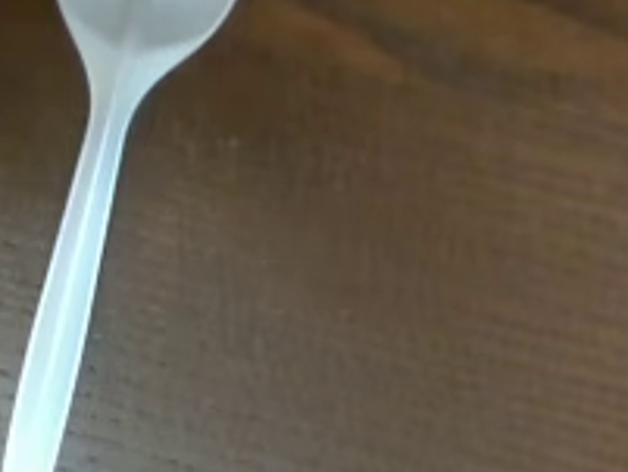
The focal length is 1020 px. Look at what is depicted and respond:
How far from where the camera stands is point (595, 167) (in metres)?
0.22

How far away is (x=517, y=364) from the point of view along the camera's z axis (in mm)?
225

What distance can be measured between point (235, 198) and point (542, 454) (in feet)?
0.28

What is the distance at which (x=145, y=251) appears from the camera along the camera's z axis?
0.21m

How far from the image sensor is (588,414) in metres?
0.23

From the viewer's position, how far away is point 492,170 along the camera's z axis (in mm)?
219

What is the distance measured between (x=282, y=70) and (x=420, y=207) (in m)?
0.04

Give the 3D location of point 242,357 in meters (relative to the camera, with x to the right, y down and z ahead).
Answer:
(-0.016, 0.026, 0.215)

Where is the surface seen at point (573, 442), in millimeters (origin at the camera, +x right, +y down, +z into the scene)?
(52, 43, 229)

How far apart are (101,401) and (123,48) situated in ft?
0.24

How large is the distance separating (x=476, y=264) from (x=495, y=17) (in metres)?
0.05

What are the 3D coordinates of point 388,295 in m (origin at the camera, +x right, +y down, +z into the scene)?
(0.014, 0.012, 0.219)

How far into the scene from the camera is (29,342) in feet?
0.68

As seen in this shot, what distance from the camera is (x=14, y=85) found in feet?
0.66

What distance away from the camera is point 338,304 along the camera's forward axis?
0.22 meters

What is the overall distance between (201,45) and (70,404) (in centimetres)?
7.9

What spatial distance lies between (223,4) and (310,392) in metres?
0.08

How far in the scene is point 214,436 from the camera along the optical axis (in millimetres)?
216
